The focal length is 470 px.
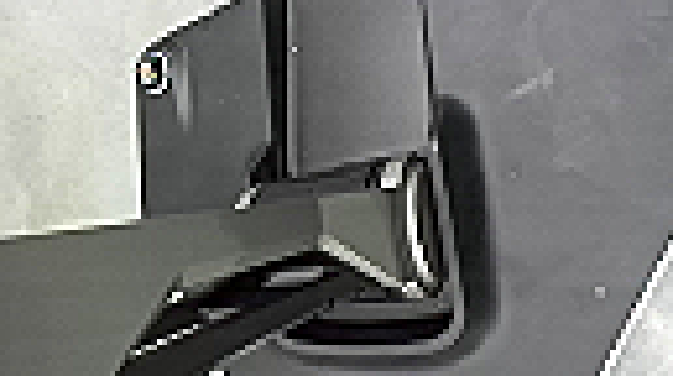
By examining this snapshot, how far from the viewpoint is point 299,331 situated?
499mm

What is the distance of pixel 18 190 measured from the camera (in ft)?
4.20

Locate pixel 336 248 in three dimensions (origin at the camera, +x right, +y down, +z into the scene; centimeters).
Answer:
(0.0, 4.2, 32.7)

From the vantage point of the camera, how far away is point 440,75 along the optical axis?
435 mm

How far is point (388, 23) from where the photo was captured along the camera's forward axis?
0.53 meters

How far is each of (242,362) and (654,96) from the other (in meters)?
0.48

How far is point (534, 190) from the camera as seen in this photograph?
0.38 metres

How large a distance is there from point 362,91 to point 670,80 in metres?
0.29

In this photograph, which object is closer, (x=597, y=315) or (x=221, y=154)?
(x=597, y=315)

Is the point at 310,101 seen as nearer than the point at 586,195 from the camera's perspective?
No

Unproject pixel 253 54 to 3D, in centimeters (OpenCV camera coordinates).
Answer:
(-9.7, -15.7, 57.0)

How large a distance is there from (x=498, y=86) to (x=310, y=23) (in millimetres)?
274

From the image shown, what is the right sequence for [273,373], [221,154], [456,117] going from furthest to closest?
[221,154] > [273,373] > [456,117]

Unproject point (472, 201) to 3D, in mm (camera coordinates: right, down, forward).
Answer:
(118, 11, 404)

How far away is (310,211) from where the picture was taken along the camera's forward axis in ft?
1.01

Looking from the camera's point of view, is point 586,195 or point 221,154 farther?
point 221,154

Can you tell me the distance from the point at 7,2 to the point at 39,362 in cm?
140.8

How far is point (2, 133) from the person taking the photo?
4.248 feet

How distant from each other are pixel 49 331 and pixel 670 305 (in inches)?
27.50

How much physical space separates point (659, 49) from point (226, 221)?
1.127 feet

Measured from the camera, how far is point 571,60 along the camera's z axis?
37.9 centimetres

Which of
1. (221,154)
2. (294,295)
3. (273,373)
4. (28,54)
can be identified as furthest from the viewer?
(28,54)

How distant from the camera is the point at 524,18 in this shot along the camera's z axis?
0.40m
